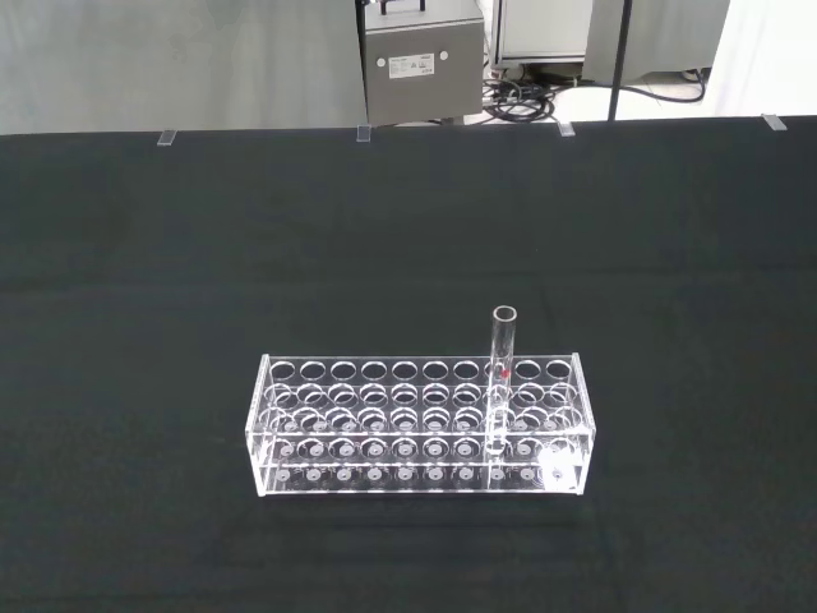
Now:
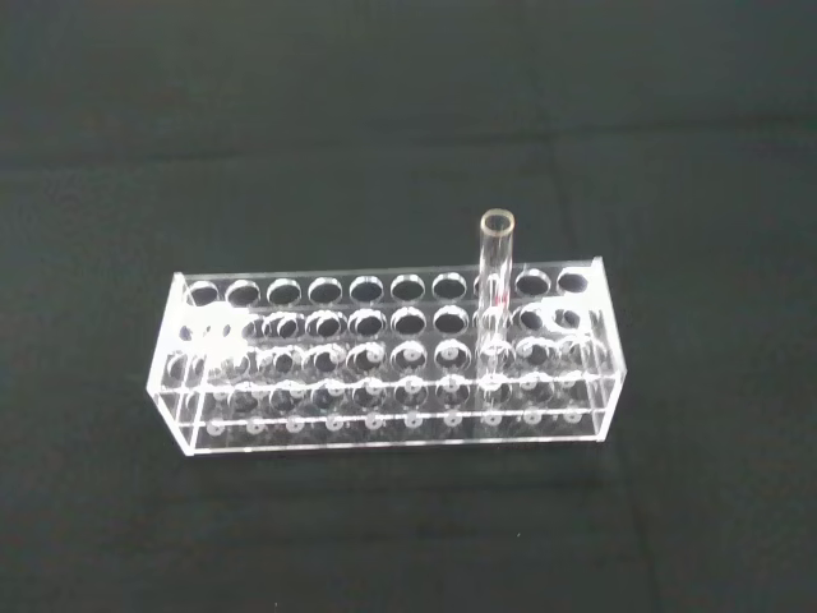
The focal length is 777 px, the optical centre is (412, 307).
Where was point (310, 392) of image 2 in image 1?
[359, 446]
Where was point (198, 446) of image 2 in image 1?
[269, 488]
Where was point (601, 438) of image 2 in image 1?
[580, 492]
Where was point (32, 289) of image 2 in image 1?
[136, 372]
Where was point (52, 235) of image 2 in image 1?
[152, 334]
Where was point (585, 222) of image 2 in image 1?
[567, 338]
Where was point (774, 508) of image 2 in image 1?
[711, 546]
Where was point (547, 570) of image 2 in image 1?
[538, 584]
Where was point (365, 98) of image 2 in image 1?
[396, 243]
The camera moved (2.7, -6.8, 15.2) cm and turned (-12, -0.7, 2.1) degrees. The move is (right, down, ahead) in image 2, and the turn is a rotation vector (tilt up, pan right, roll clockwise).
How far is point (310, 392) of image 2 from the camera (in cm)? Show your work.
In image 1: (359, 446)
Lens distortion: small
Corrected for the turn = (359, 446) rotated by (12, 0.7, -2.1) degrees = (371, 283)
Shift in y = 283 − 392 = -109 px
Pixels from centre = 283 − 307 = -24 px
Depth = (focal length × move down − pixels from centre × move ahead) / shift = (777 × (-6.8) − (-24) × 15.2) / (-109) = (-5283.6 − (-364.8)) / (-109) = -4918.8 / (-109) = 45.1 cm
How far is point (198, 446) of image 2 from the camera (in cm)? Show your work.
In image 1: (269, 488)
Lens distortion: small
Corrected for the turn = (269, 488) rotated by (12, 0.7, -2.1) degrees = (286, 327)
Shift in y = 327 − 446 = -119 px
Pixels from centre = 327 − 307 = 20 px
Depth = (focal length × move down − pixels from centre × move ahead) / shift = (777 × (-6.8) − 20 × 15.2) / (-119) = (-5283.6 − 304) / (-119) = -5587.6 / (-119) = 47.0 cm
